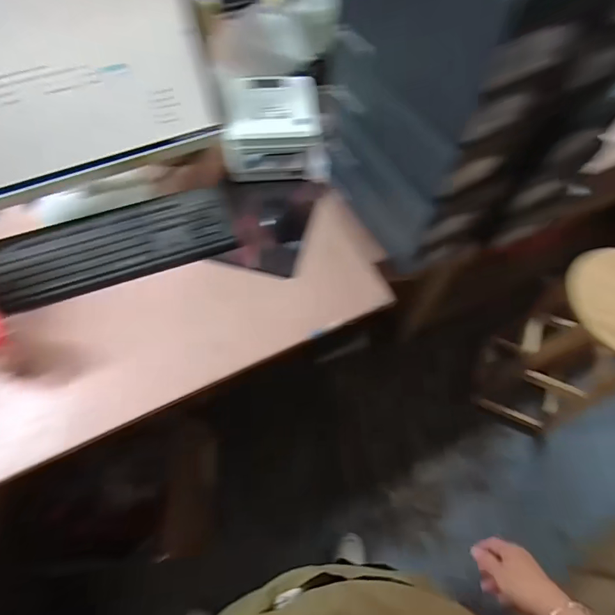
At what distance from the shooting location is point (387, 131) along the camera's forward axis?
2.007 ft

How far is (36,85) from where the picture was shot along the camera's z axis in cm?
64.2

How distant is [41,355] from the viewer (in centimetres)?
65.9

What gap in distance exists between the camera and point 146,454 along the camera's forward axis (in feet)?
3.56

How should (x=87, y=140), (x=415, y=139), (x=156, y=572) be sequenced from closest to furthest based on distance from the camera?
1. (x=415, y=139)
2. (x=87, y=140)
3. (x=156, y=572)

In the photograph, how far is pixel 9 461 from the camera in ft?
2.08

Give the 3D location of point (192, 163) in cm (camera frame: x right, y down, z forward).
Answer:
(-25.9, -32.2, 90.0)

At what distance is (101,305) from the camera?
2.315 ft

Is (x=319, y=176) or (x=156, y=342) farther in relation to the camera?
(x=319, y=176)

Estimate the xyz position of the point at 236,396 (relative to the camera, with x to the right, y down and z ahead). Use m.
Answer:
(-0.166, 0.208, 0.940)

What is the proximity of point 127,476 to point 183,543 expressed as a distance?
31.5 cm

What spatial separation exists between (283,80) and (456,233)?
454 millimetres

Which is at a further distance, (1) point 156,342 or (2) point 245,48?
(2) point 245,48

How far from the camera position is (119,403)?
71.8 cm

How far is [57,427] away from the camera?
667 mm

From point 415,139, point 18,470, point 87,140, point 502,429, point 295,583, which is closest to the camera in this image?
point 295,583

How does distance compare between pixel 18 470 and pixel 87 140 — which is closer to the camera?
pixel 18 470

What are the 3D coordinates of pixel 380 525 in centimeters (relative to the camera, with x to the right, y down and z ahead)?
(21.9, 65.8, 120.8)

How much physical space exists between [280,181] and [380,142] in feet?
0.93

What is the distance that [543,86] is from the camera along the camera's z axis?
0.52m

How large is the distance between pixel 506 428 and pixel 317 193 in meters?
0.98

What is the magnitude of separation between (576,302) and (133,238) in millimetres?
924

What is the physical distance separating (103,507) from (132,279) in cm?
64.9
